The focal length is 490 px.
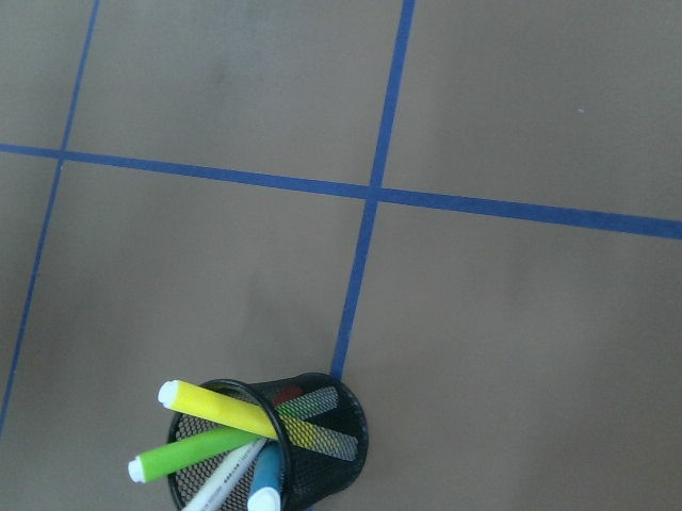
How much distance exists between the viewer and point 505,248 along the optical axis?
305 mm

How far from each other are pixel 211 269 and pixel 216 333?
5.5cm

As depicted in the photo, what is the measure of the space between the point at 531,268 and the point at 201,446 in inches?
8.73

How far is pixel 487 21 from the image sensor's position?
330mm

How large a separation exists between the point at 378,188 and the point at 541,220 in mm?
113

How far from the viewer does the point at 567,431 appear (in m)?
0.275

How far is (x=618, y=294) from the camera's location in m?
0.272

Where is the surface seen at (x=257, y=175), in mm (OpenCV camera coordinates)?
(-70, -66, 411)

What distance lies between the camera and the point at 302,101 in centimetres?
39.9

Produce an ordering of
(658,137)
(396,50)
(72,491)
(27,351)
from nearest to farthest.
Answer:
(658,137), (396,50), (72,491), (27,351)

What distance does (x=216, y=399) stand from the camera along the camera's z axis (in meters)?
0.276

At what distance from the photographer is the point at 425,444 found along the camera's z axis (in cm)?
31.3

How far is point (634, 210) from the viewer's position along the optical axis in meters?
0.273

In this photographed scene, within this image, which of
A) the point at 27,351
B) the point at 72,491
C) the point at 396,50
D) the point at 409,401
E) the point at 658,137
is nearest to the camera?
the point at 658,137

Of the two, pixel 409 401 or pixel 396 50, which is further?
pixel 396 50

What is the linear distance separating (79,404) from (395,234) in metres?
0.367

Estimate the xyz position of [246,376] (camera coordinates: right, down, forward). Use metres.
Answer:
(-0.075, 0.097, 0.389)

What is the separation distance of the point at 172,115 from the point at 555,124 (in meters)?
0.346

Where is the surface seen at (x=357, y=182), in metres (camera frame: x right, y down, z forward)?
(0.012, -0.053, 0.363)

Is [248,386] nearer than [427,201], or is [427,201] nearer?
[248,386]

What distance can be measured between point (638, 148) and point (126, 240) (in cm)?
43.4

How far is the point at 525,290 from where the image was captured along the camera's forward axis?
0.970 ft

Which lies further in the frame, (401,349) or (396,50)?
(396,50)
